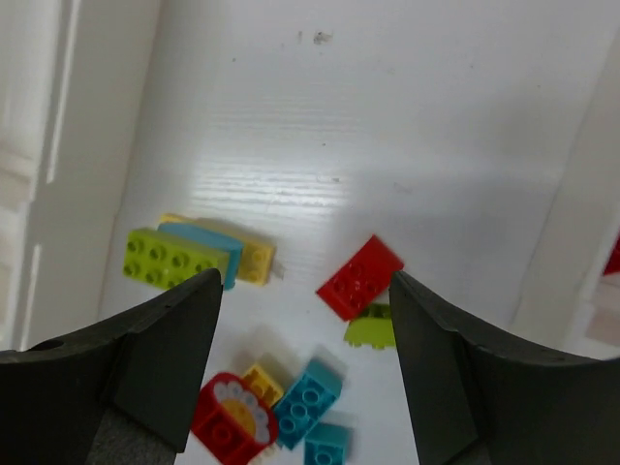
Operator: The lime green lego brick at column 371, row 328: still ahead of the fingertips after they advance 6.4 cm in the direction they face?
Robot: no
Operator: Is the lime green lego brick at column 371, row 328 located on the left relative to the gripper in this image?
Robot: no
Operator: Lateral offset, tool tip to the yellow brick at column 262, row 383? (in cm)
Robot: left by 3.7 cm
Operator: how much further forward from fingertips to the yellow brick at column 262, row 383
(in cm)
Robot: about 1.5 cm
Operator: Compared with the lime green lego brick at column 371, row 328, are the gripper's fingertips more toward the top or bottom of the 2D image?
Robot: top
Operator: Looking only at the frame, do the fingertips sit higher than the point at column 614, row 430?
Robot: yes
